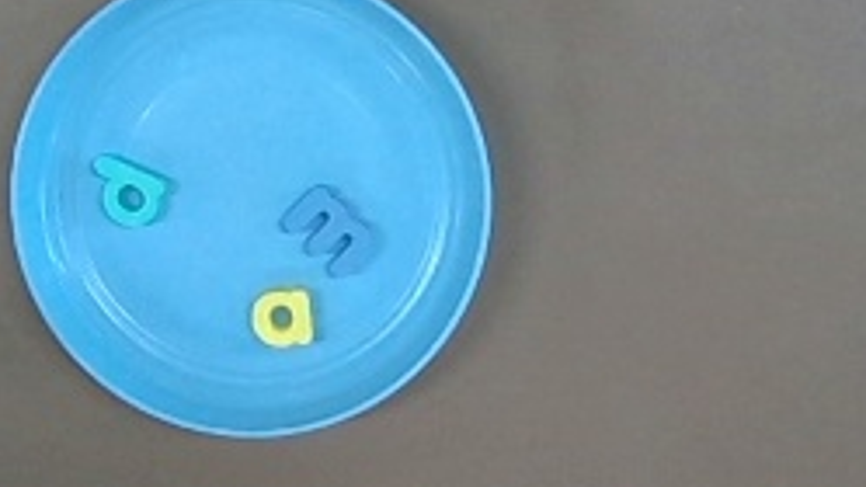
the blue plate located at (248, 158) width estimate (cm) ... 19.7
